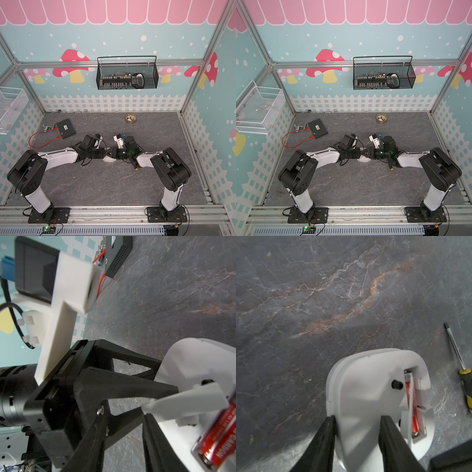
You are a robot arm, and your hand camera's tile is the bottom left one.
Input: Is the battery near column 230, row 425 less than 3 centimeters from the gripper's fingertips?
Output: no
